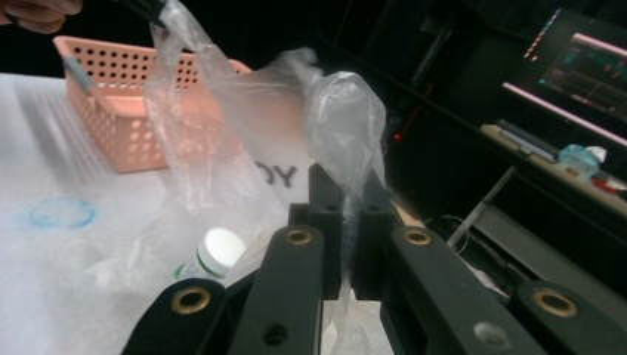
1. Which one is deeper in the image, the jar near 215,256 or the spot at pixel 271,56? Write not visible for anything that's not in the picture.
spot at pixel 271,56
